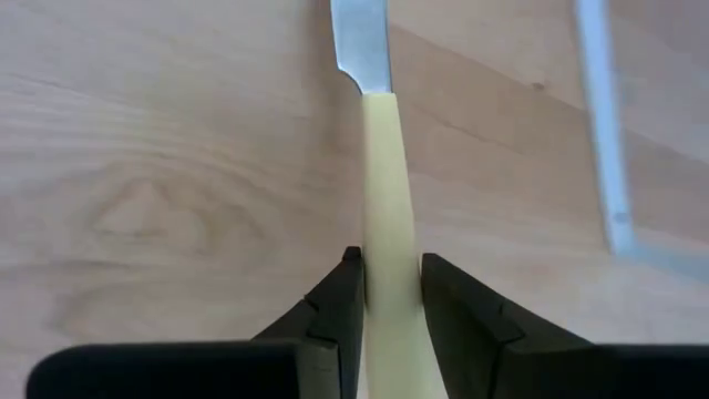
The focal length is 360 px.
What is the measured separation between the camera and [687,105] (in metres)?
0.201

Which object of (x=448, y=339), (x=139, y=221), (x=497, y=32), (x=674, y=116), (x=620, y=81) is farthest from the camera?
(x=674, y=116)

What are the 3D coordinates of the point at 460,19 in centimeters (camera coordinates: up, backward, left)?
(6.7, -13.1, -3.8)

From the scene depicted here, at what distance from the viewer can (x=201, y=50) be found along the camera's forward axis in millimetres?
101

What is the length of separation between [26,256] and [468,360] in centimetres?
11.6

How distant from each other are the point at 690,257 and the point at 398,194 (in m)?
0.263

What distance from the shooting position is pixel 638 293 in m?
0.228

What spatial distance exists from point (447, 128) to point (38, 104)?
0.126 metres

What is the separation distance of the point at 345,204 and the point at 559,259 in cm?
12.9

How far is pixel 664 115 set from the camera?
0.640ft

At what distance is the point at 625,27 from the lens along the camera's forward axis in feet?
0.546

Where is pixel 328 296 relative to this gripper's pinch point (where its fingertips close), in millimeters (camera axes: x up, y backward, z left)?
(-1, 33, 16)

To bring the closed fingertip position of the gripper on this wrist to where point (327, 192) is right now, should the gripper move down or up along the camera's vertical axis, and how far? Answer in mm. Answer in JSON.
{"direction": "up", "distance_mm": 23}

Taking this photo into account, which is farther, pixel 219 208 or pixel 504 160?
pixel 504 160

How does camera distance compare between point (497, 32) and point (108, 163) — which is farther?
point (497, 32)

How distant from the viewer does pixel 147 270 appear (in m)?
0.109

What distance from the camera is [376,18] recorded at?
0.371 ft

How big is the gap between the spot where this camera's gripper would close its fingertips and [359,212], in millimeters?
30

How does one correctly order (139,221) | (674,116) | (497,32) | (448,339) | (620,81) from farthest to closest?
(674,116) > (620,81) > (497,32) > (139,221) > (448,339)

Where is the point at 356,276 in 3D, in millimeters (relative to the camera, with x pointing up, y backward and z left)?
(-18, -87, 0)

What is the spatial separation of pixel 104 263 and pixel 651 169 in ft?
0.866

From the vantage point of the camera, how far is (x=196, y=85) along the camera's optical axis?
4.04 inches

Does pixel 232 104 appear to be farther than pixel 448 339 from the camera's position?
Yes

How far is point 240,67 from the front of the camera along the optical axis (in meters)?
0.106

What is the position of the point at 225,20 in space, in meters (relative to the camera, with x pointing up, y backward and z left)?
(0.052, -0.101, 0.038)

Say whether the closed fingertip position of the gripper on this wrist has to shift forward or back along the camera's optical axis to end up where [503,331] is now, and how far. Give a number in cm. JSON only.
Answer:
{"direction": "back", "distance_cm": 4.8}

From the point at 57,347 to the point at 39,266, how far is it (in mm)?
26
